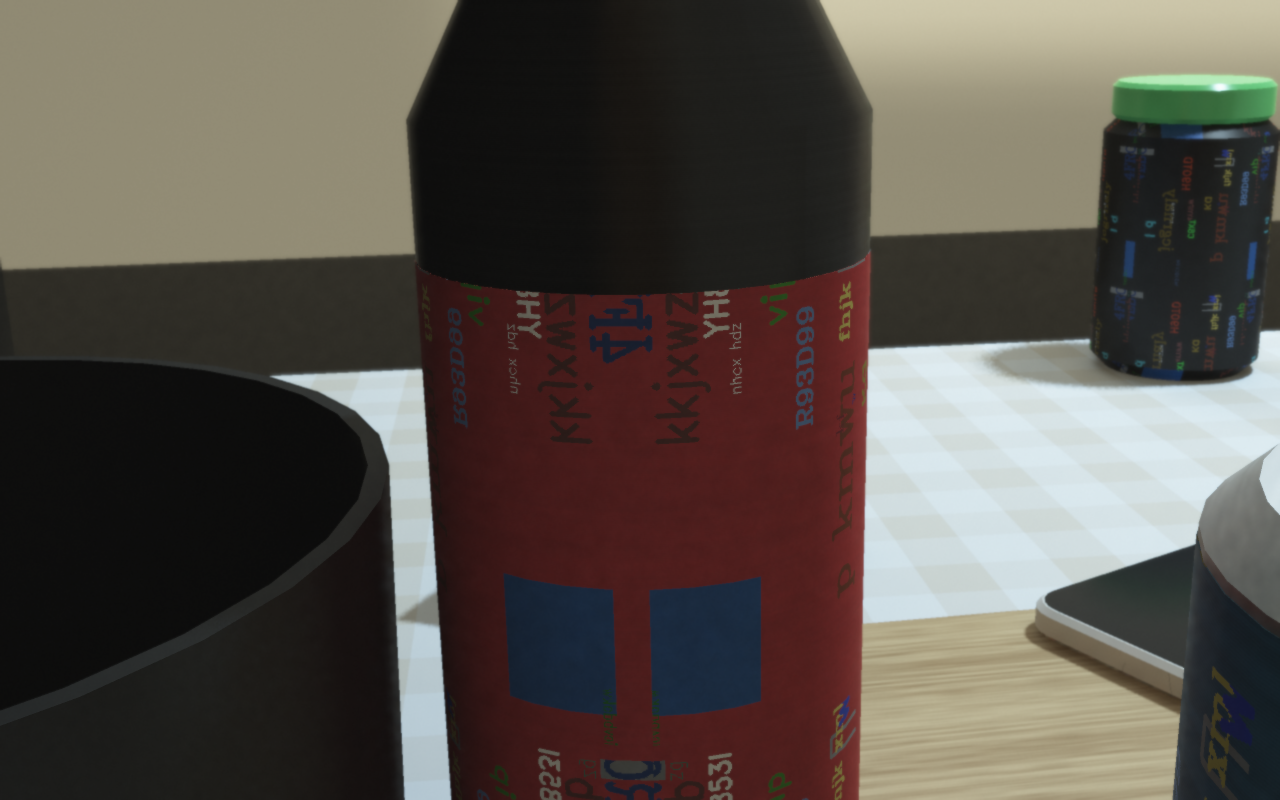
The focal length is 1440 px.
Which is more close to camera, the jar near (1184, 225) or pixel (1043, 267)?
the jar near (1184, 225)
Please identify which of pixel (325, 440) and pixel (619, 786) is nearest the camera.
pixel (619, 786)
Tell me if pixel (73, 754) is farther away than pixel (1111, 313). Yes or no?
no
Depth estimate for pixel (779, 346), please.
0.190 metres
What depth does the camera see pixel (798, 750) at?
0.209 metres
